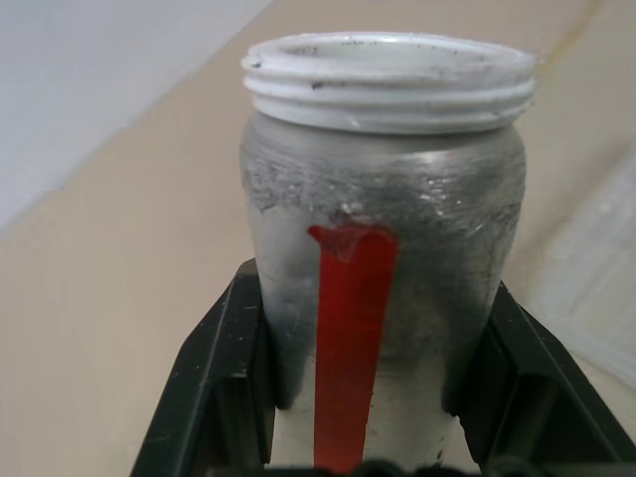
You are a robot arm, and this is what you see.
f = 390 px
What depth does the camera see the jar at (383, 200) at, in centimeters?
5.4 cm from the camera.

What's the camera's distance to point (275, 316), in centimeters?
I'd estimate 6.6 cm.

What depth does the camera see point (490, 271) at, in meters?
About 0.059 m from the camera.

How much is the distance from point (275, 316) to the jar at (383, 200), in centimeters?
roughly 2.7 cm

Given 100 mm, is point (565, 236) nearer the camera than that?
no

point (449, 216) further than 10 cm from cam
no

